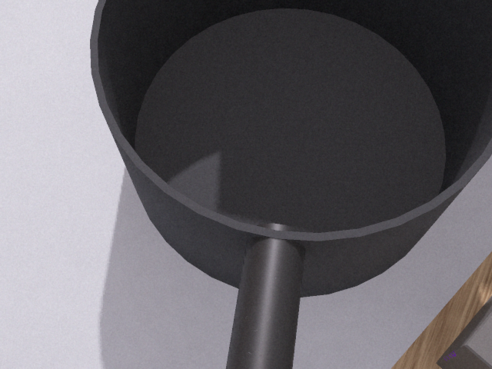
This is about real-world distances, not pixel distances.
(1) Distance between pixel [276, 357] and pixel [282, 287] please
Tell me briefly.
Solution: Roughly 1.0 inches.
(2) Quick sanity check: pixel [451, 191] more than 7 inches out from the camera? (Y/N)
Solution: Y
(3) Is the camera more than 10 inches away from pixel [83, 5]? (Y/N)
Solution: Y
(4) How far into the scene is pixel [400, 264], counting from the camera? Tell me briefly.
Solution: Approximately 13.9 inches.
(5) Depth-wise, pixel [276, 357] or pixel [11, 357]: which comes first? Answer in a sentence.
Solution: Pixel [276, 357] is the nearer one.
